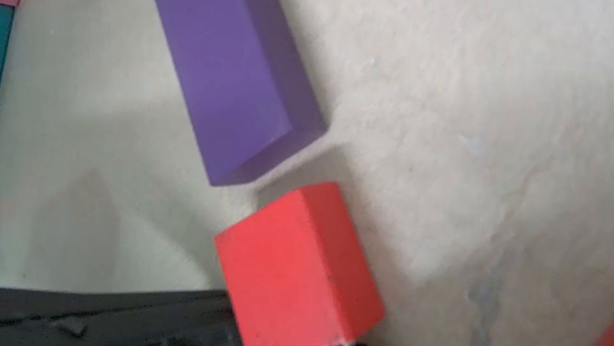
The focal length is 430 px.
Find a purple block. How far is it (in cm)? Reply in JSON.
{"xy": [252, 106], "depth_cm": 9.9}
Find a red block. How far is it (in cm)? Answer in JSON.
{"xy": [304, 293], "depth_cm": 9.1}
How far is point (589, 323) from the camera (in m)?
0.076
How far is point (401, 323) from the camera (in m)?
0.094
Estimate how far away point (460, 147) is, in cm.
8.9
